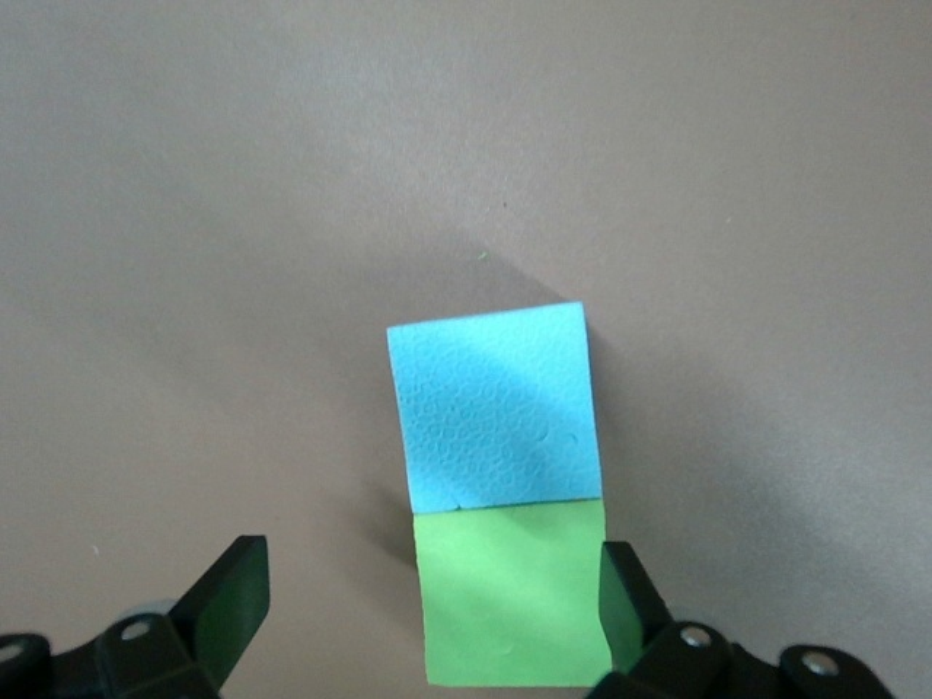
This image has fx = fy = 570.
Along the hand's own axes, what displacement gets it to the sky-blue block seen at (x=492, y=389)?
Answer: 1.7 cm to the right, 5.1 cm up and 1.1 cm forward
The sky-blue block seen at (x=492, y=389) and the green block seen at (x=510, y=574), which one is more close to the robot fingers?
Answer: green block
